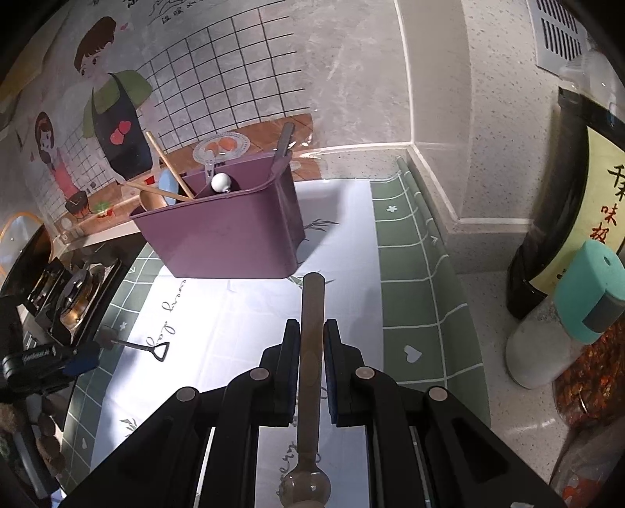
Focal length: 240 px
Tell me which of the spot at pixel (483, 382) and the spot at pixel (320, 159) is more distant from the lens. the spot at pixel (320, 159)
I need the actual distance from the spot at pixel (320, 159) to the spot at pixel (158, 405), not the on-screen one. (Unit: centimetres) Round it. 38 centimetres
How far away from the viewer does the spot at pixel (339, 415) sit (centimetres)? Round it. 6 centimetres
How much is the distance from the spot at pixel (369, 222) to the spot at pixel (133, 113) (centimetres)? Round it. 48 centimetres
